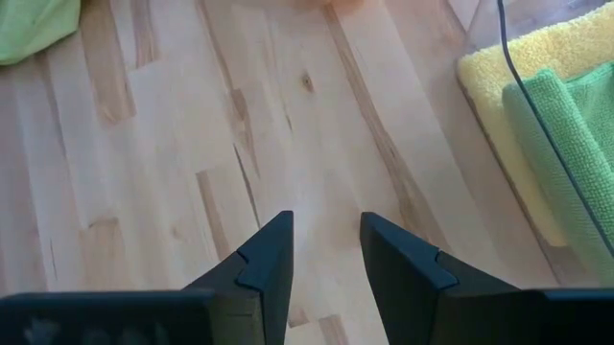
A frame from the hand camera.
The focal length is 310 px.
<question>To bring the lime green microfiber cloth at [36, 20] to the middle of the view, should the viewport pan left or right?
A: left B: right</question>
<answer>A</answer>
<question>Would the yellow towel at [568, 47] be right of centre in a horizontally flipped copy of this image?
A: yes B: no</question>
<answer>B</answer>
